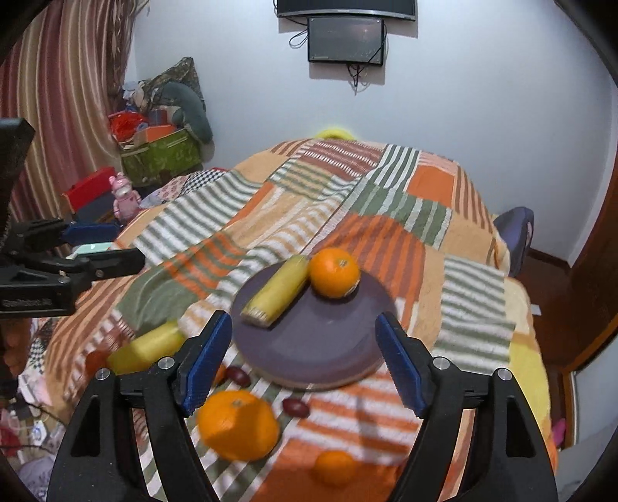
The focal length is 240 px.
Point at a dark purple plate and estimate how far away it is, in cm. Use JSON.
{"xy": [316, 347], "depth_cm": 24.4}
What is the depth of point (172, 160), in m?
1.292
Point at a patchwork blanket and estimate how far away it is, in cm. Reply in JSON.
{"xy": [385, 217], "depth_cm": 40.9}
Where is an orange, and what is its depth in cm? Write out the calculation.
Location: (335, 273)
Edge pixels: (322, 249), (344, 297)
Size in the image = √((344 - 322)² + (297 - 249)²) = 53 px
Real size ≈ 6.4 cm
Distance = focal length · real size / size in the image = 240 · 6.4 / 53 = 29.0 cm
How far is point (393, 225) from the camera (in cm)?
40.7
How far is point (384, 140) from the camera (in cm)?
117.5
